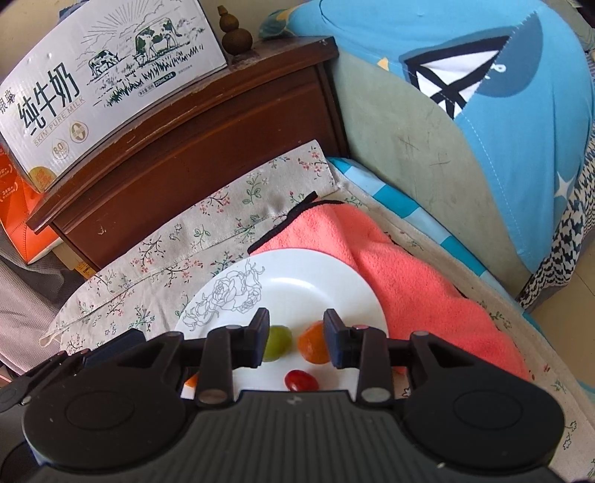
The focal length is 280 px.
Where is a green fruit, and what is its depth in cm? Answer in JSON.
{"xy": [279, 336], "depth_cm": 20.7}
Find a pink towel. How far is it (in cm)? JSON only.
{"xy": [416, 297], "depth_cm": 19.5}
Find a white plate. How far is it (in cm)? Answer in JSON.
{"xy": [296, 284], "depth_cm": 24.8}
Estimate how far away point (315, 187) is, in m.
0.358
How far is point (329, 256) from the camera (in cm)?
24.1
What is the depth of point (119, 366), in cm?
6.4
